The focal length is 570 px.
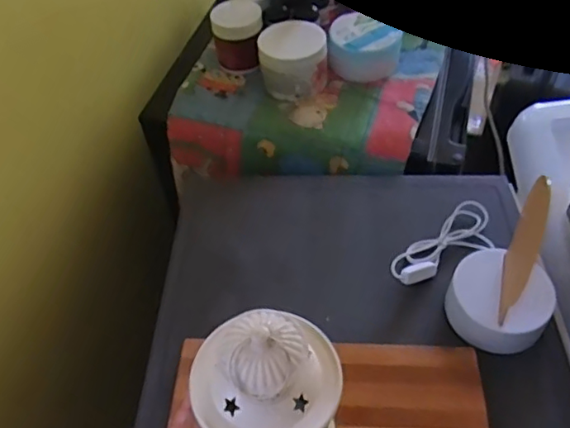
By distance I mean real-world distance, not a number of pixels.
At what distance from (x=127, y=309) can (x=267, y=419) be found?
2.086ft

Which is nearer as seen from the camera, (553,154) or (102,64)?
(553,154)

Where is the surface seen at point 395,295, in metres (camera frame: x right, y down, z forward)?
(0.115, 0.085, 0.595)

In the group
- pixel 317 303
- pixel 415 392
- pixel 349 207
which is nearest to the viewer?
pixel 415 392

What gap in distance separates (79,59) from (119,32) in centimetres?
8.8

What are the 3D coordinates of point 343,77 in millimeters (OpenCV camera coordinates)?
(81, -191, 798)

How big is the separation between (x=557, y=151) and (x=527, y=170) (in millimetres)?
42

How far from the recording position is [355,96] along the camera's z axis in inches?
30.33

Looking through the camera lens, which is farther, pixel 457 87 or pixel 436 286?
pixel 457 87

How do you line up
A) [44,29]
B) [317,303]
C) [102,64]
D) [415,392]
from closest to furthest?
1. [415,392]
2. [317,303]
3. [44,29]
4. [102,64]

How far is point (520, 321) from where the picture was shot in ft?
1.72

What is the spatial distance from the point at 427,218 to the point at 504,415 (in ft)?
0.74

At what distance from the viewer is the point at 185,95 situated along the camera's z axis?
793mm

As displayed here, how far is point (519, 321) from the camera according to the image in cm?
52.3

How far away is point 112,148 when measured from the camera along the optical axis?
92.5 cm

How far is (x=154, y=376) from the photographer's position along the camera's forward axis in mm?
541

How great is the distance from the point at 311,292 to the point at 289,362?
0.24m

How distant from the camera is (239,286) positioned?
603 mm

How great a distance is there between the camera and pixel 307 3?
789mm

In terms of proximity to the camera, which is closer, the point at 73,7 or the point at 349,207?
the point at 349,207

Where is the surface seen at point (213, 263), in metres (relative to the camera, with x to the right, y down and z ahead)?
(-0.078, 0.054, 0.622)

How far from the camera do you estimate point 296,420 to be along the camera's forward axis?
0.39 metres

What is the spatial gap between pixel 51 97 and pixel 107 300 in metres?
0.34
